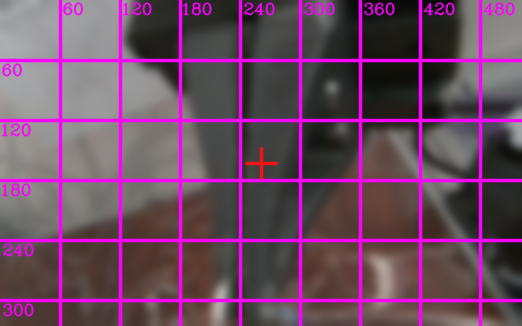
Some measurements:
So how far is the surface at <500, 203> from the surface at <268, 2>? 34.8 cm.
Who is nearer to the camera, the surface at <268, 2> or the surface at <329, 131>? The surface at <268, 2>.
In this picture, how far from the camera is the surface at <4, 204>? 71.7 cm.
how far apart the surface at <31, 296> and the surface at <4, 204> 21.7 cm.
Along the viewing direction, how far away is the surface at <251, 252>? 11.0 cm.
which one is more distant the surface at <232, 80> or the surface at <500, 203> The surface at <500, 203>.
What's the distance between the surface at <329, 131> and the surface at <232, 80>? 4.0 cm.
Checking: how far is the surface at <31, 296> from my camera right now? 60.2 cm.
